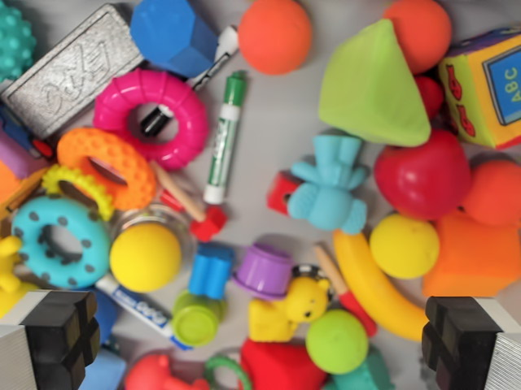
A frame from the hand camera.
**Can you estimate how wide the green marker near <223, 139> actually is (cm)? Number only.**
1.8

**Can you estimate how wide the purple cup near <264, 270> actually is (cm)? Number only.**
4.9

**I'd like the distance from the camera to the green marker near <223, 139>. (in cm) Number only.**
37.7

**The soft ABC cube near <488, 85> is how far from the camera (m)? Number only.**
0.321

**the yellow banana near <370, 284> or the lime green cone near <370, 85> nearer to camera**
lime green cone

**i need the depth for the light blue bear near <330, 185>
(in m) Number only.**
0.369

